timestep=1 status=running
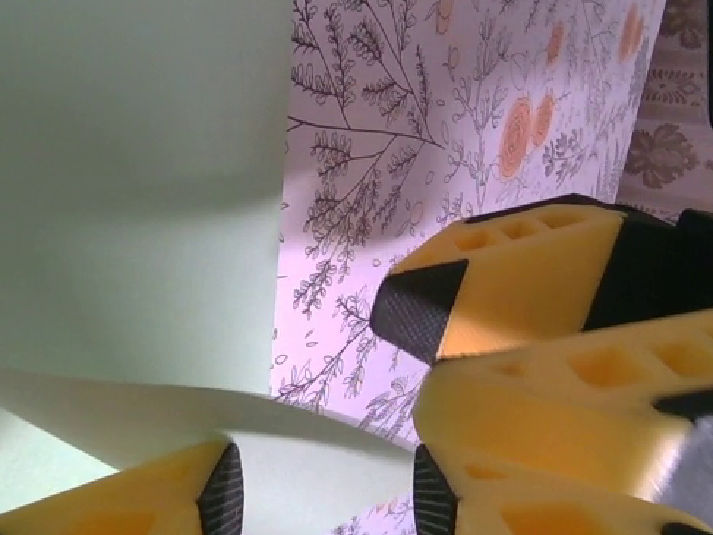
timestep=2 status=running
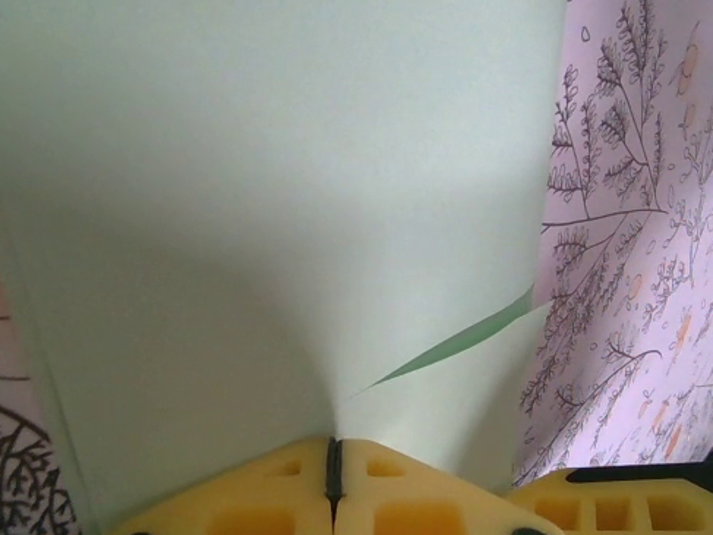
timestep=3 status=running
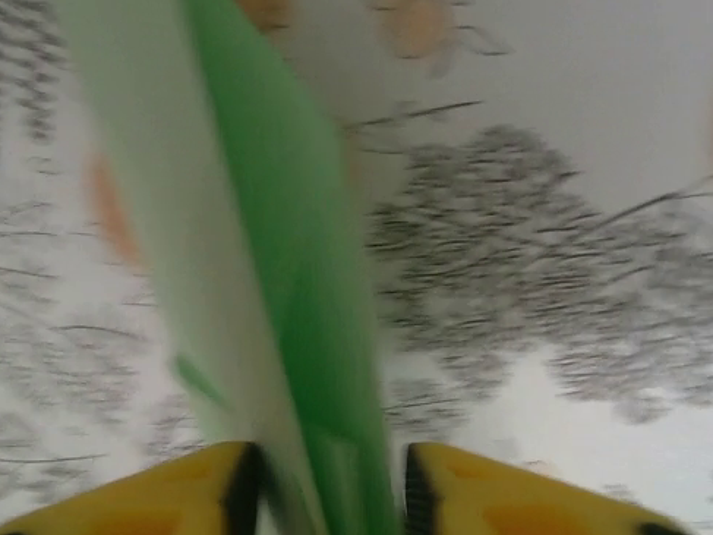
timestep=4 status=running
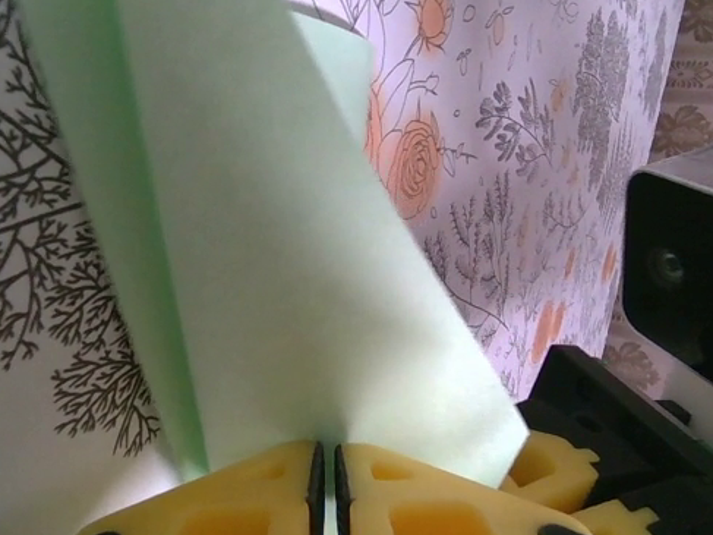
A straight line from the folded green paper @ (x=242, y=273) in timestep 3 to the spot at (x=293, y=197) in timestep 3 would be 0.8 inches long.
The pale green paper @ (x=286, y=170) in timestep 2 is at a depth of 2.8 inches.
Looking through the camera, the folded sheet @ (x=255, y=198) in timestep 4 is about 2.9 inches away.
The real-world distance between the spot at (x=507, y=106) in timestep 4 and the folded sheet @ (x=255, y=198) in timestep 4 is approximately 6.2 inches.
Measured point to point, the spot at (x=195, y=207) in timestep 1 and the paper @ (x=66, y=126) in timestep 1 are 1.3 inches apart.
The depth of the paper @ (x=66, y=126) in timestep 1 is 3.5 inches.
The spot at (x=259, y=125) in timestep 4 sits 2.8 inches from the camera.
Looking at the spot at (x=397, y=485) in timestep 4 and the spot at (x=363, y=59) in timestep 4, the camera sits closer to the spot at (x=397, y=485) in timestep 4.
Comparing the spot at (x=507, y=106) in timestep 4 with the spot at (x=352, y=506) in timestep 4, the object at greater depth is the spot at (x=507, y=106) in timestep 4.
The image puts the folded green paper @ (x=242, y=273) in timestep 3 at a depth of 5.0 inches.
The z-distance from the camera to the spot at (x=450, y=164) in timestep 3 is 4.8 inches.
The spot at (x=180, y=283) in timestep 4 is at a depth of 3.1 inches.
